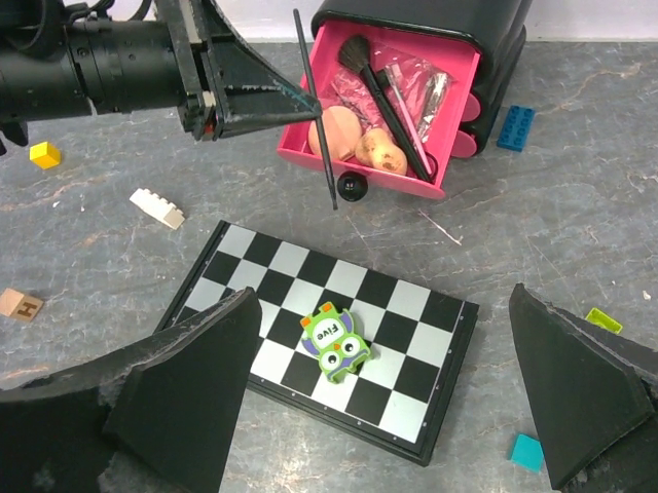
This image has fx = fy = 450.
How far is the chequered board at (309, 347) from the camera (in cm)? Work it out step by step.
Real size ≈ 15.3 cm
Edge pixels: (291, 404), (339, 260)
Apparent size = √((339 − 291)² + (404 − 260)²) = 152 px
Depth = focal length × real size / apparent size = 450 × 15.3 / 152 = 45.3 cm
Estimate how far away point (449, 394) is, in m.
0.414
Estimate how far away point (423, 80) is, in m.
0.452
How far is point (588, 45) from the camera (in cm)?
61.8
